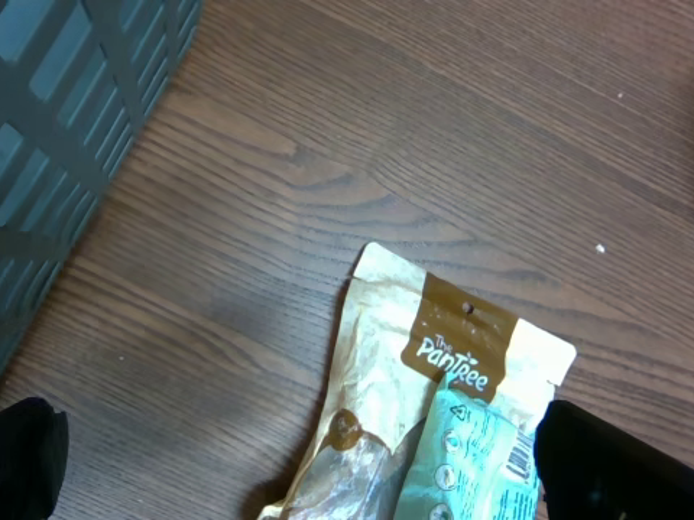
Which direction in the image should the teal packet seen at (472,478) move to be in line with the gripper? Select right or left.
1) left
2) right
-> 1
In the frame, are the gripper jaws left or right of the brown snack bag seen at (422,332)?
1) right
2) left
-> 2
